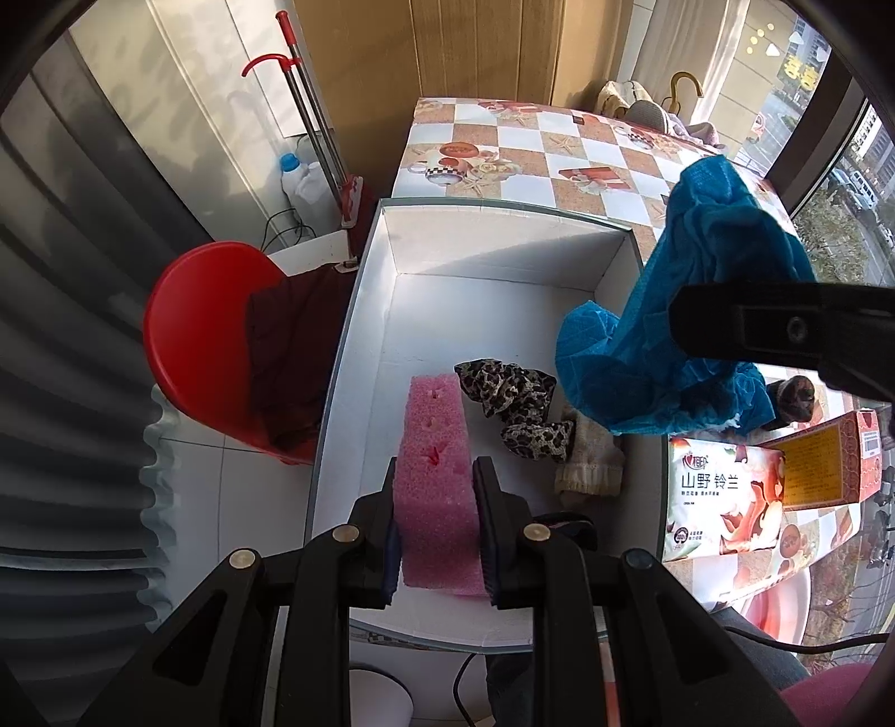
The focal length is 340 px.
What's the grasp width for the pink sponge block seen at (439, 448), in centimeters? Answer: 2.0 cm
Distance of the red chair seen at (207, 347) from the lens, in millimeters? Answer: 452 mm
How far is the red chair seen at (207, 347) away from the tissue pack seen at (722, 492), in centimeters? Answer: 65.4 cm
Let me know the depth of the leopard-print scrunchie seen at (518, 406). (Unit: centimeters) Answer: 23.2 cm
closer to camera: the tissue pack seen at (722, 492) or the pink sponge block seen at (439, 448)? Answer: the pink sponge block
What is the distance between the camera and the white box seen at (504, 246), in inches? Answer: 10.8 in
